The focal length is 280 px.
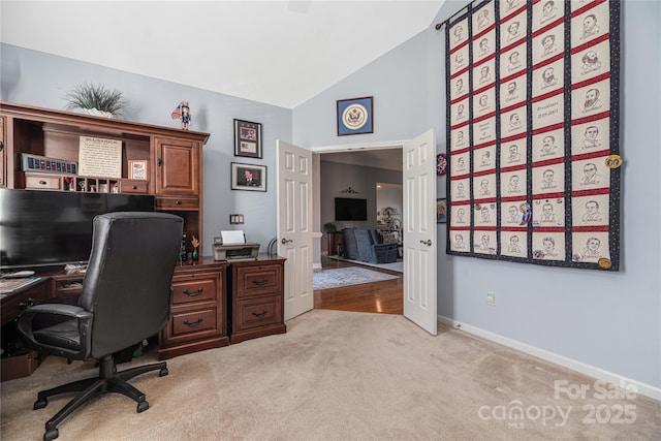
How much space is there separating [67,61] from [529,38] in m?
4.10

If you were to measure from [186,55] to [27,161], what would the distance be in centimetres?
166

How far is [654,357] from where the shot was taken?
70.1 inches

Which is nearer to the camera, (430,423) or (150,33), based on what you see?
(430,423)

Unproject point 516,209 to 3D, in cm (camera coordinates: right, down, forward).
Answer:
(160, -10, 242)

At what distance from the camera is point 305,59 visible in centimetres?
325

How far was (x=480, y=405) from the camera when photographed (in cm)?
169

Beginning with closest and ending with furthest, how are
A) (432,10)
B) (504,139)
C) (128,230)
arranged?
(128,230)
(504,139)
(432,10)

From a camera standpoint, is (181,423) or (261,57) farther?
(261,57)

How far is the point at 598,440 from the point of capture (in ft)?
4.66

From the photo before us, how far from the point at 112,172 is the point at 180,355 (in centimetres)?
178

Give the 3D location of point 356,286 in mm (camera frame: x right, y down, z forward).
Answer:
(438, 1100, 4680)

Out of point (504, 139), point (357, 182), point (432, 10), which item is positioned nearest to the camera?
point (504, 139)

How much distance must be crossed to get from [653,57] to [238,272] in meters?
3.37

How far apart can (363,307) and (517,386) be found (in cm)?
193

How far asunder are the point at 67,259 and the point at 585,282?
13.1 ft

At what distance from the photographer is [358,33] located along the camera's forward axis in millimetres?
3086

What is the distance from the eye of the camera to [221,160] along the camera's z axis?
3.31 m

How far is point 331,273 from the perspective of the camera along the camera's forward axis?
578cm

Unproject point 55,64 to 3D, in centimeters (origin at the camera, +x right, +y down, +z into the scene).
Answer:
(-253, -143, 258)

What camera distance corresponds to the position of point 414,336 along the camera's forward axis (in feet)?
8.95

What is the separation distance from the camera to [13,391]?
1.83 m

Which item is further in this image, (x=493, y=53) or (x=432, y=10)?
(x=432, y=10)
